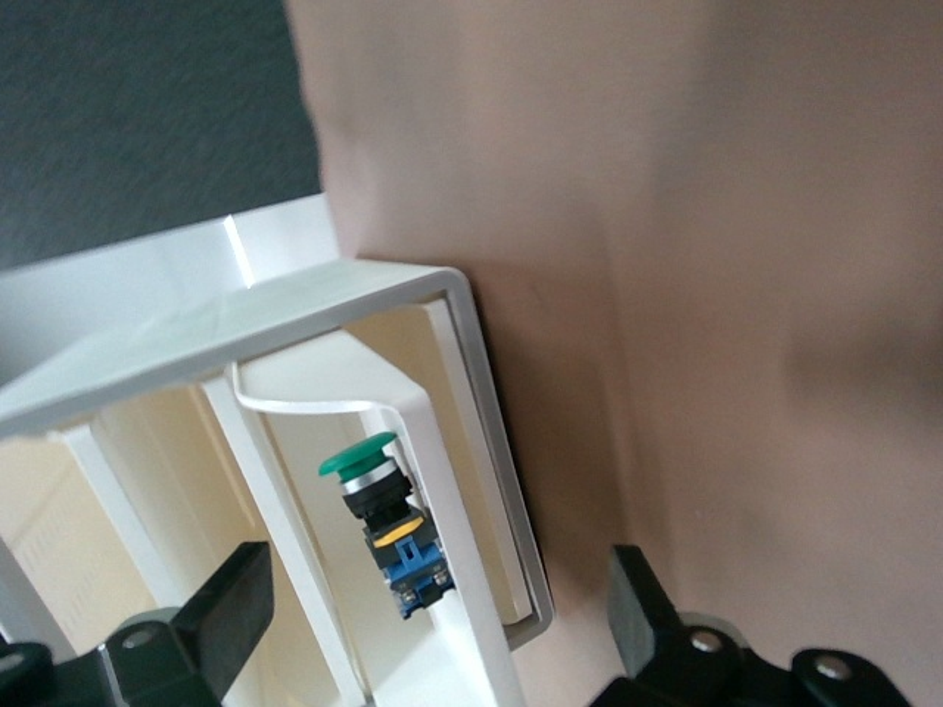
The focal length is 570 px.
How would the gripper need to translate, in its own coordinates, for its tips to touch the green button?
The gripper-frame move from the fingertips to the green button is 0.045 m left, 0.006 m up and 0.106 m forward.
